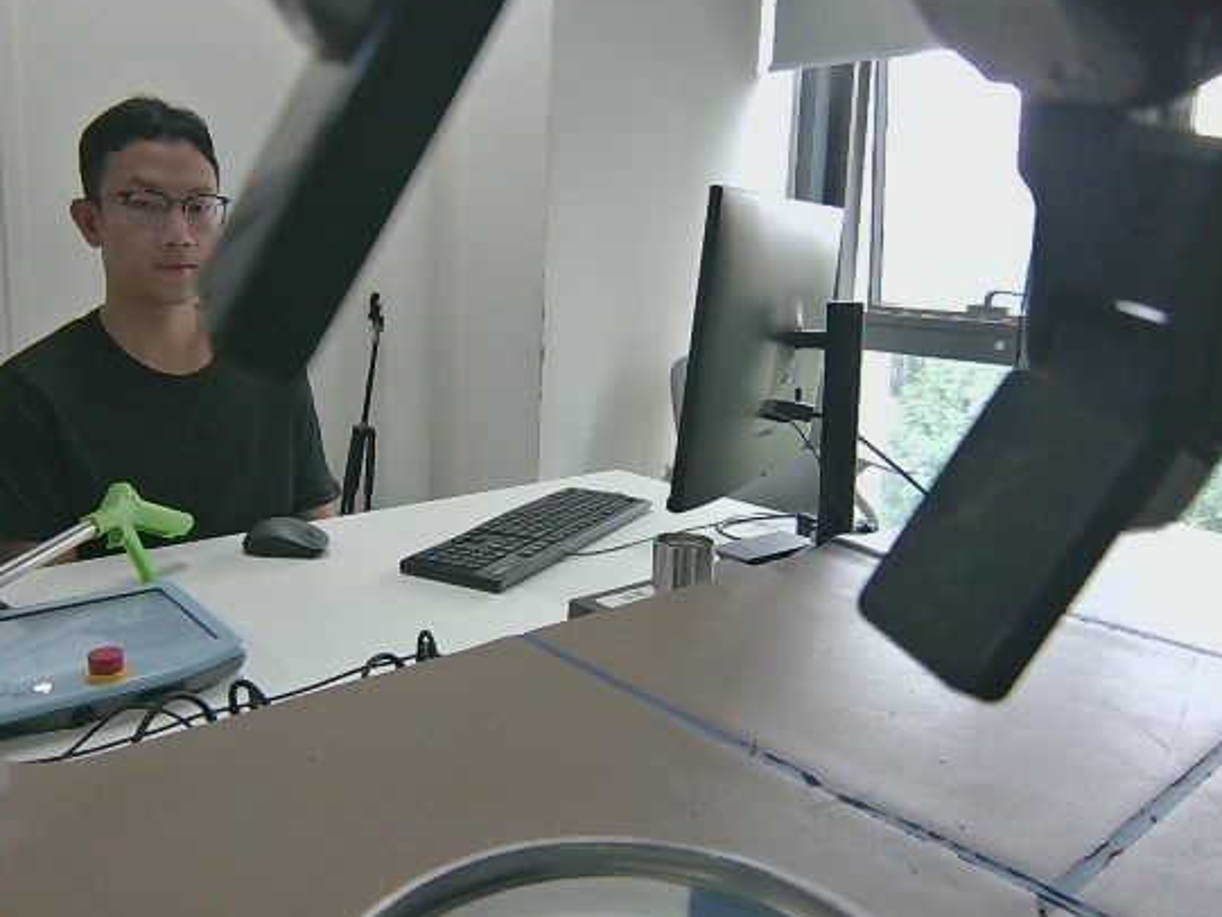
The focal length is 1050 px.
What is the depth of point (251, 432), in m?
1.461
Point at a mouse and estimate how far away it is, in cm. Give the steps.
Location: (281, 536)
Edge pixels: (245, 536), (326, 536)
Size in the image = 326 − 245 = 81 px
Real size ≈ 9.9 cm
Distance from the camera = focal length × real size ÷ size in the image = 1050 × 9.9 ÷ 81 = 128.3 cm
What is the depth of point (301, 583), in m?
1.202
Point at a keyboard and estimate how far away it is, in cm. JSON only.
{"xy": [502, 552], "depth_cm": 128.6}
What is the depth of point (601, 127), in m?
2.466
